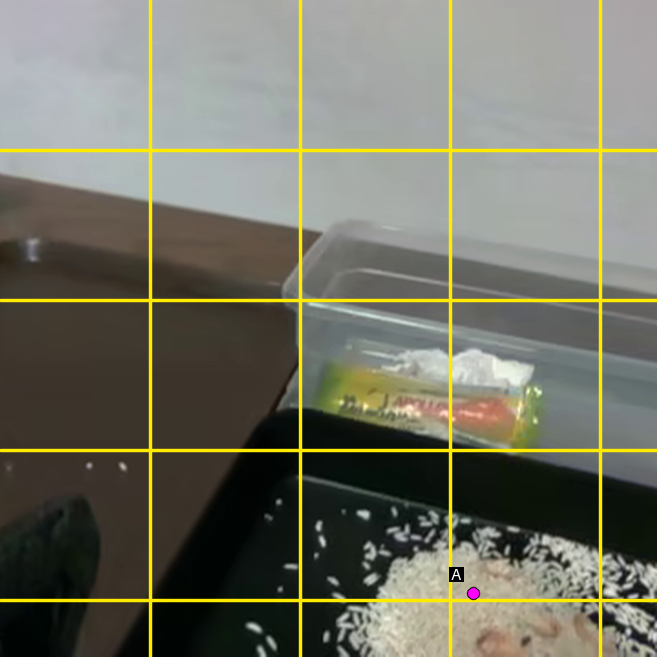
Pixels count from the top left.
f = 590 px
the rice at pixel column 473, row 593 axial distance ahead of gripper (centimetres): 12.4
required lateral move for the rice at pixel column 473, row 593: right
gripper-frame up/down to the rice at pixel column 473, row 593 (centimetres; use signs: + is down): 15.4
